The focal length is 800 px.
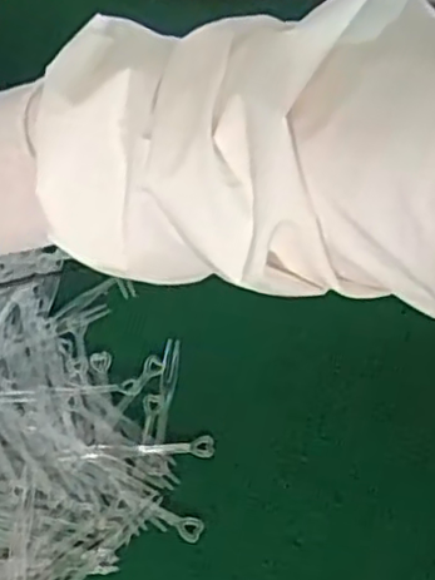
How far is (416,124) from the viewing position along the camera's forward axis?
0.842 ft

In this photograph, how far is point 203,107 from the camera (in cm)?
31.0

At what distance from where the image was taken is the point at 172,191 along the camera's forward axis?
315mm

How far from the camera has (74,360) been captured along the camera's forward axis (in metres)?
0.486

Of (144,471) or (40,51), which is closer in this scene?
(144,471)

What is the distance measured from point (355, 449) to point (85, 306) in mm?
191

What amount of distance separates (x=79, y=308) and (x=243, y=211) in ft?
0.746

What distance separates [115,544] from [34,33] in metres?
0.449

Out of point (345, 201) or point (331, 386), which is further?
point (331, 386)

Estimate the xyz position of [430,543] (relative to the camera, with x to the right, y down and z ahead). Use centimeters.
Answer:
(10.5, 12.5, 38.8)

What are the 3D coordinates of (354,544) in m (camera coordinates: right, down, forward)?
(0.070, 0.130, 0.402)

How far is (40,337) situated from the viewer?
19.47 inches

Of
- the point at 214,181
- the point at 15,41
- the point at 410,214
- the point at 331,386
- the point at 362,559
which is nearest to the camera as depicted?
the point at 410,214

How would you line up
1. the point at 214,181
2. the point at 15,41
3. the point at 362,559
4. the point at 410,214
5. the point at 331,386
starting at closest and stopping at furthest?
the point at 410,214, the point at 214,181, the point at 362,559, the point at 331,386, the point at 15,41

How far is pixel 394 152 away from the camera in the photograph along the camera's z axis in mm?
263

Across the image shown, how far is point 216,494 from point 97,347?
0.121m

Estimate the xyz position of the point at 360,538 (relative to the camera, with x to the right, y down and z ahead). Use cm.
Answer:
(7.3, 12.6, 40.2)

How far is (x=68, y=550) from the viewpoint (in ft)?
1.384

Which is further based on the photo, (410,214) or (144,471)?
(144,471)

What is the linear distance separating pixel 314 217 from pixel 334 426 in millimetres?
178

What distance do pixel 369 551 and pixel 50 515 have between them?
0.560ft

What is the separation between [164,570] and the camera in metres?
0.415

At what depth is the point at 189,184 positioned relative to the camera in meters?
0.311
